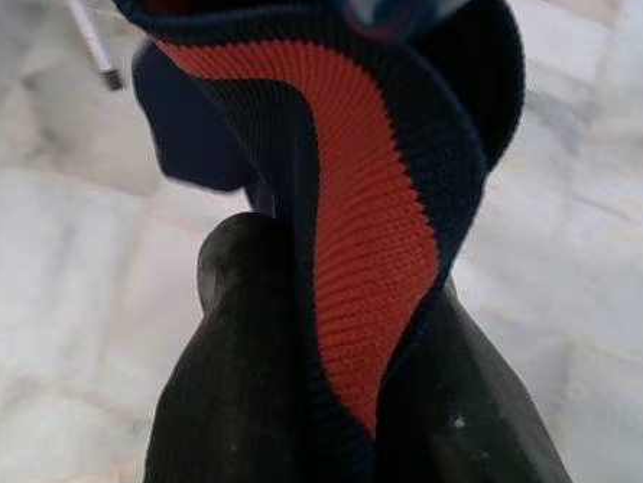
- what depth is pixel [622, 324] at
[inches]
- 29.2 inches
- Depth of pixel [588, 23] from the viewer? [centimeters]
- 91.0 centimeters
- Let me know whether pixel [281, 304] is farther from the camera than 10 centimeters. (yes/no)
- no
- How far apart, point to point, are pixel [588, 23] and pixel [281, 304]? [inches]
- 39.4 inches
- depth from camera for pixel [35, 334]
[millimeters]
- 772 millimeters
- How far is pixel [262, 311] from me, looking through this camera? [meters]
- 0.064 meters
